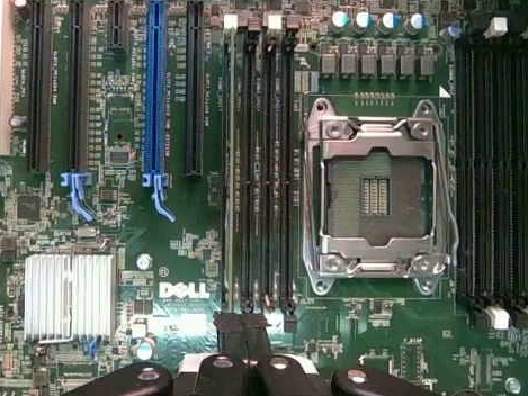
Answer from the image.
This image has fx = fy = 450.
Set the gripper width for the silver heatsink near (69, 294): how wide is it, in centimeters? 4.5
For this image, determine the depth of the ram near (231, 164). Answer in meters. 0.234
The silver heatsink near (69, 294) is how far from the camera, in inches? 8.9
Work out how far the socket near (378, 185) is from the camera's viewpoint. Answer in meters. 0.235
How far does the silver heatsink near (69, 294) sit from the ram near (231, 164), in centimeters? 10.6
